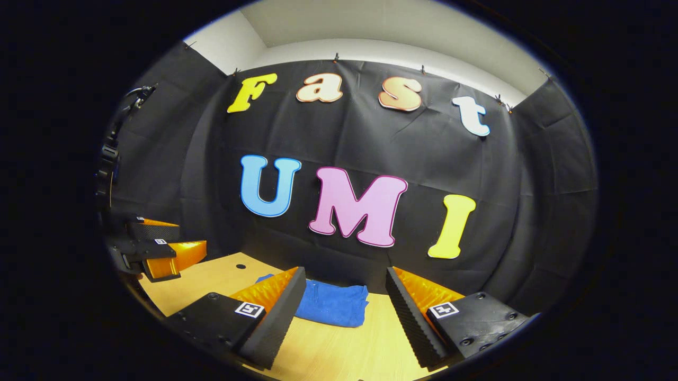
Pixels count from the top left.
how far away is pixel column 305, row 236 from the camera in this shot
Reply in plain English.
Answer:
It's roughly 69.6 centimetres from the lens.
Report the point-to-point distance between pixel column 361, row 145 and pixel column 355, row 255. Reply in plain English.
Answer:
~49.4 centimetres
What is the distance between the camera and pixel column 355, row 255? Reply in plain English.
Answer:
The depth is 65.2 centimetres.
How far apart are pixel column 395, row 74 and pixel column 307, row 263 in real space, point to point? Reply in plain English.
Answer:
108.2 centimetres or so.
